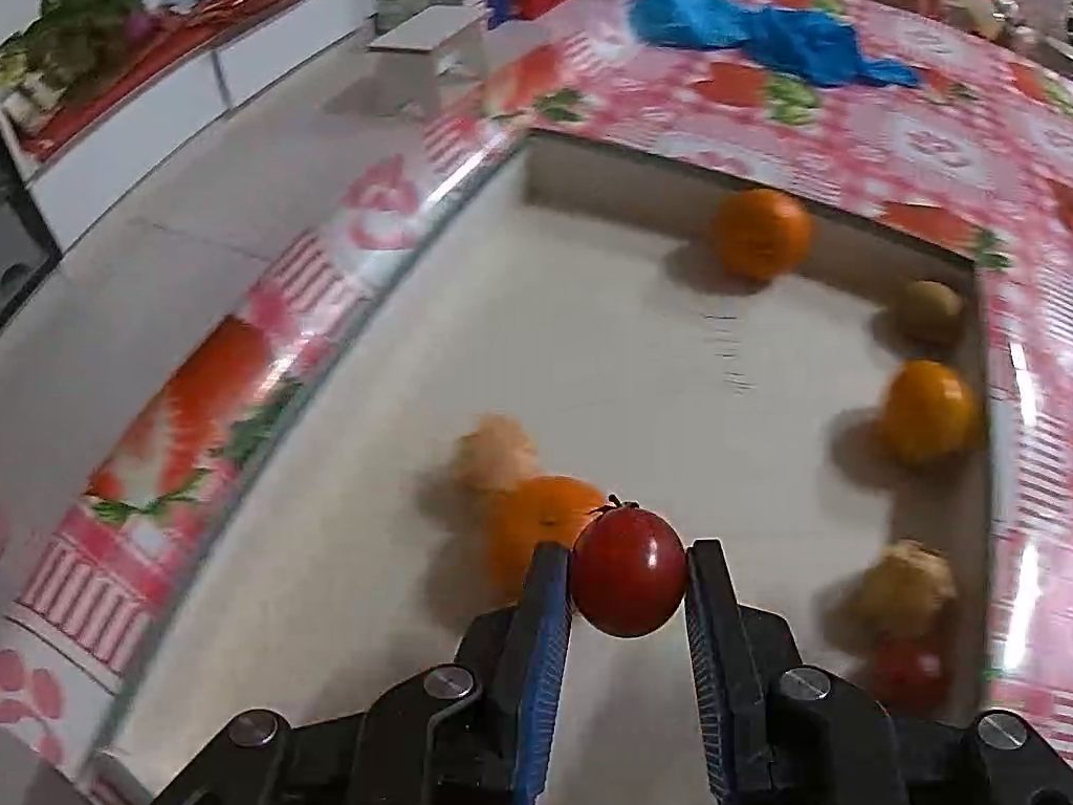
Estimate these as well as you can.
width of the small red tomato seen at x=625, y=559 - 22 mm
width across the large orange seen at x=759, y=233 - 40 mm
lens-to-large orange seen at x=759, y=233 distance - 248 mm
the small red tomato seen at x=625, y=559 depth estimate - 112 mm
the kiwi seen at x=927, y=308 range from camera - 245 mm
